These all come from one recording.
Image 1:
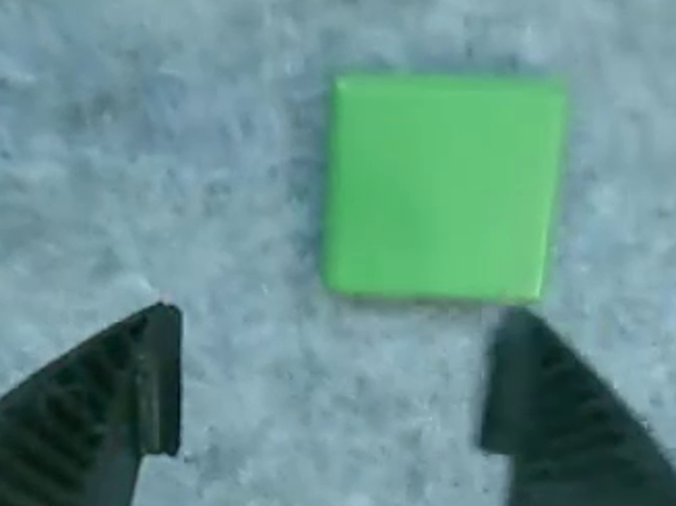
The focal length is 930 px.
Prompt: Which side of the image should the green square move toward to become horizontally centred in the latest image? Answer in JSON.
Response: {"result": "left"}

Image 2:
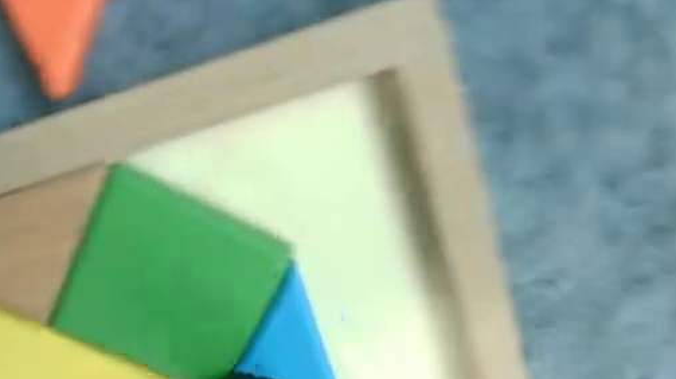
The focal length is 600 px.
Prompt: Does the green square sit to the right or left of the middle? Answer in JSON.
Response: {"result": "left"}

